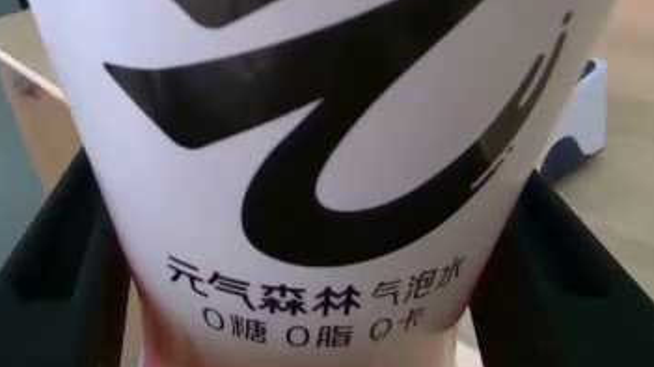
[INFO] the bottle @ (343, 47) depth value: 2 inches
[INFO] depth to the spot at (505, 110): 3 inches
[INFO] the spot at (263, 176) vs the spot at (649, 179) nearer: the spot at (263, 176)
